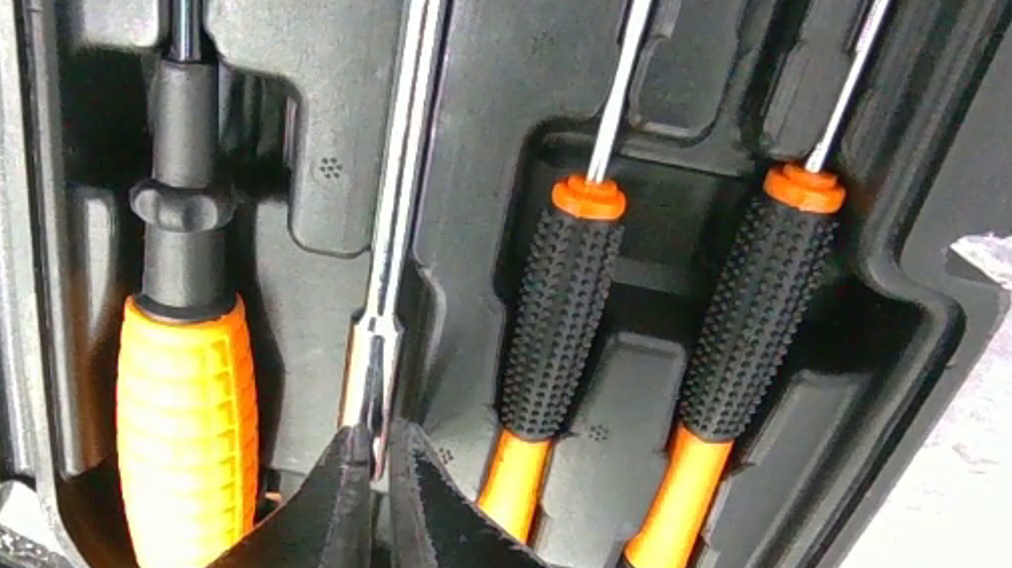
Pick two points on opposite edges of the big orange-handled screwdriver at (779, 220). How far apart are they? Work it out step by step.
Actual size ≈ 1.3 cm
Edge pixels: (750, 209), (833, 241)
Size in pixels = √((833 − 750)² + (241 − 209)²) = 89 px
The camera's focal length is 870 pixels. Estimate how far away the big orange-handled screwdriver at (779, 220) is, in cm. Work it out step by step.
Distance from the camera = focal length × actual size / size in pixels = 870 × 1.3 / 89 = 12.7 cm
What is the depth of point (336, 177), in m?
0.134
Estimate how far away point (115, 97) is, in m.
0.139
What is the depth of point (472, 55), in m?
0.122
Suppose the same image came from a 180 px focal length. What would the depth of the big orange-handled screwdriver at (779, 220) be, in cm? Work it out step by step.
Distance from the camera = focal length × actual size / size in pixels = 180 × 1.3 / 89 = 2.6 cm
